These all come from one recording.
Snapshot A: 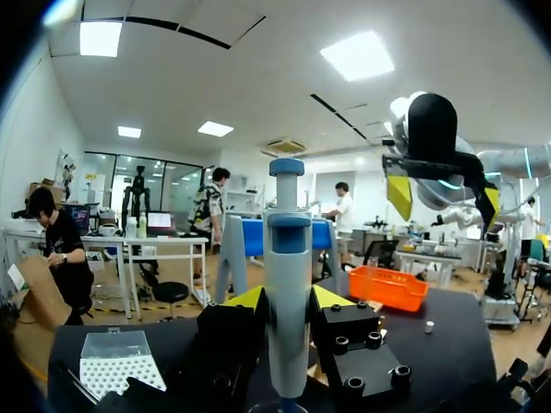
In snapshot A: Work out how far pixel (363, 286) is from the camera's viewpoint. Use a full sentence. The picture puts pixel (363, 286) at a depth of 0.56 meters.
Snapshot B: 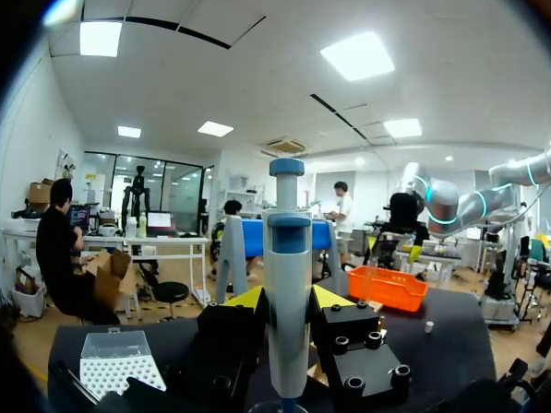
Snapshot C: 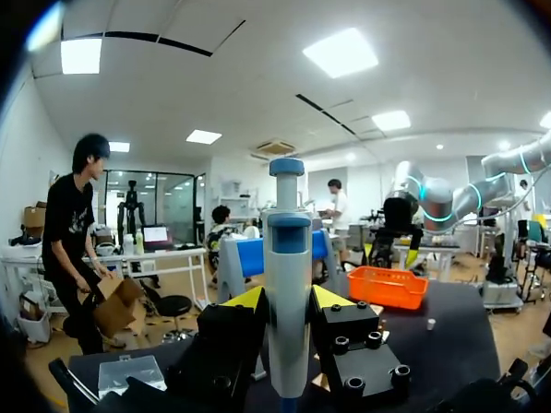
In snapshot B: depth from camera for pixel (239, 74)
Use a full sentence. The distance from the camera to pixel (239, 74) is 1.96 meters.
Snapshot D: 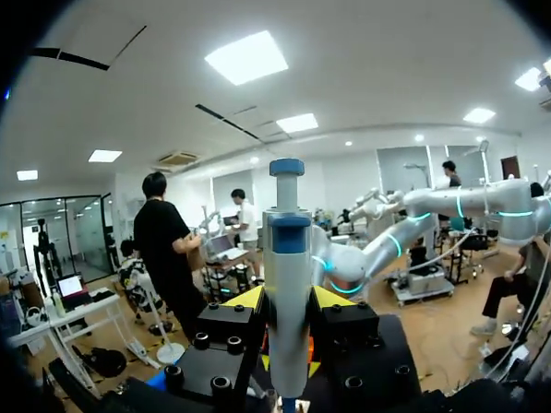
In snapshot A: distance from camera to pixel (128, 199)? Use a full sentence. Pixel (128, 199) has a depth from the camera of 2.34 meters.
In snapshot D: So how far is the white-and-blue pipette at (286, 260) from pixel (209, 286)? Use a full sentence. The vector from the white-and-blue pipette at (286, 260) to pixel (209, 286) has a length of 2.43 meters.
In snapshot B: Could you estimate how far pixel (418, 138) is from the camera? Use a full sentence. From the lens, pixel (418, 138) is about 2.80 meters away.
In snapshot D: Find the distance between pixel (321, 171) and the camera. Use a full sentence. Pixel (321, 171) is at a depth of 5.21 meters.
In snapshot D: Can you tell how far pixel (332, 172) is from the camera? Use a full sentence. The range from the camera to pixel (332, 172) is 5.12 meters.
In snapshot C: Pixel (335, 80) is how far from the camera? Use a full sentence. The depth at pixel (335, 80) is 1.92 meters.
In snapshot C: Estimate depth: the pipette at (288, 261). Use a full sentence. The depth of the pipette at (288, 261) is 0.09 meters.
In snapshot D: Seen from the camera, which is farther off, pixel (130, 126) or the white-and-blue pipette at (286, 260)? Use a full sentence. Between pixel (130, 126) and the white-and-blue pipette at (286, 260), the more distant from the lens is pixel (130, 126).
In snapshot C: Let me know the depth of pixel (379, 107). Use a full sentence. The depth of pixel (379, 107) is 2.41 meters.
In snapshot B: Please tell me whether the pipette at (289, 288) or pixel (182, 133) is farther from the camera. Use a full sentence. Seen from the camera, of the pipette at (289, 288) and pixel (182, 133) the further one is pixel (182, 133).
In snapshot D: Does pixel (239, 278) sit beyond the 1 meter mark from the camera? Yes
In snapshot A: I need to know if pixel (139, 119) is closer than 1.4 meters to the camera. No
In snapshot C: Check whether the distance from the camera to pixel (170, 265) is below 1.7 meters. No
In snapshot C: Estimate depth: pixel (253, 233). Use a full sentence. The depth at pixel (253, 233) is 1.81 meters.
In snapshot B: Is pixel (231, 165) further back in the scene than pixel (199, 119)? Yes
